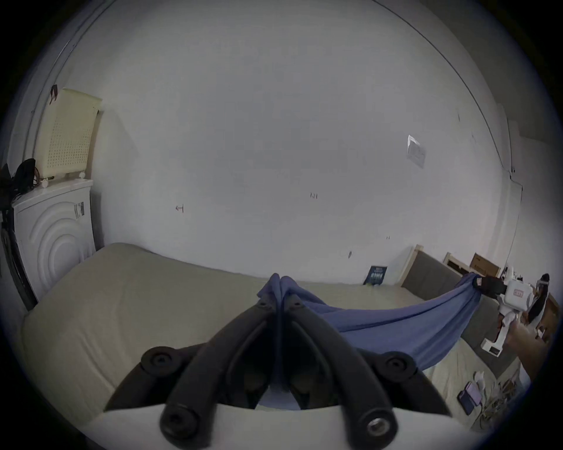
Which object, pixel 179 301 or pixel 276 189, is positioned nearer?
pixel 179 301

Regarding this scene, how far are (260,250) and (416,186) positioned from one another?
109.8 cm

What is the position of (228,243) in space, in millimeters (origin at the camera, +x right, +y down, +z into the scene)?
(-267, 91, 804)

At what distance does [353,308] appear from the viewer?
71.8 cm

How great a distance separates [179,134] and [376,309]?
1331 mm

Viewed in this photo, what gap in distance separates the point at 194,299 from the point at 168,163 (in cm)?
63.5

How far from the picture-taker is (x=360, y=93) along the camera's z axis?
665mm

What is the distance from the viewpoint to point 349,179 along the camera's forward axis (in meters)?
0.802

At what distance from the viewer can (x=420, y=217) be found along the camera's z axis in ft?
3.105

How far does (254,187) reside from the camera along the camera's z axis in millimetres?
751

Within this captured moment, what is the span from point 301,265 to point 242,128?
2.508ft

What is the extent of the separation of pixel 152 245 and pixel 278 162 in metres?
0.819

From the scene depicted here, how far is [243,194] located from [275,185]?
6.16 inches

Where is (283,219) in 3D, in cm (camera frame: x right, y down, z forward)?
(0.9, -3.2, 81.3)

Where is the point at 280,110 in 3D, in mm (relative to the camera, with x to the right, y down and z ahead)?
(-5, -543, 660)

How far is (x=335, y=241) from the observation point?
89.3cm

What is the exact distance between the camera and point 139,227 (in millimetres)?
709

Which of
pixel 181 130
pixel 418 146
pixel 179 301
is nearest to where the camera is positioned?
pixel 179 301

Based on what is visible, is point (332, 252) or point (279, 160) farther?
point (332, 252)

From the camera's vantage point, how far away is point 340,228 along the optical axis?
34.45 inches

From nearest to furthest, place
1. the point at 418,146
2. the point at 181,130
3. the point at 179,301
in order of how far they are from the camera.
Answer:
the point at 179,301 → the point at 181,130 → the point at 418,146

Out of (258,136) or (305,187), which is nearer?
(258,136)

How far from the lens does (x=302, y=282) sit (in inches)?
34.69
